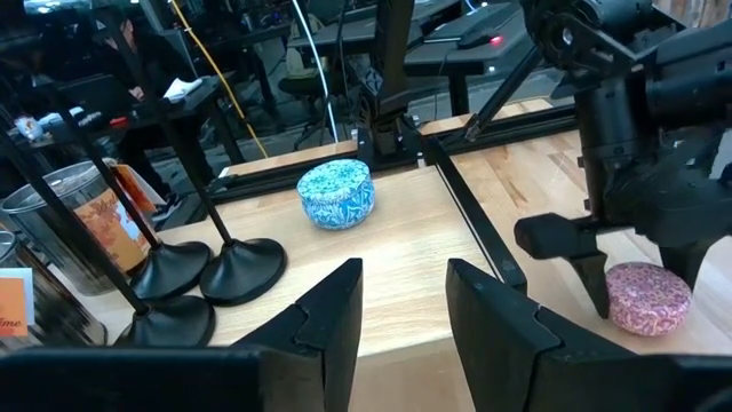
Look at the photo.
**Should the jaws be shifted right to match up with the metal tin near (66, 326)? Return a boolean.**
false

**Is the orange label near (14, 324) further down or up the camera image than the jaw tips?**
The orange label near (14, 324) is further down in the camera image.

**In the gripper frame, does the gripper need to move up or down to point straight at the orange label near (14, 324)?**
Move down.

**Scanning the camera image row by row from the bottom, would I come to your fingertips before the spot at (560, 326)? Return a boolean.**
False.

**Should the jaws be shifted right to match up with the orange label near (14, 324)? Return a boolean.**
false

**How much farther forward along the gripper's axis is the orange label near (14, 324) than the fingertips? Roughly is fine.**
0.06 m in the pointing direction.

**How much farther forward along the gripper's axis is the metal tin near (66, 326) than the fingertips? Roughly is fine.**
Estimated 0.10 m.

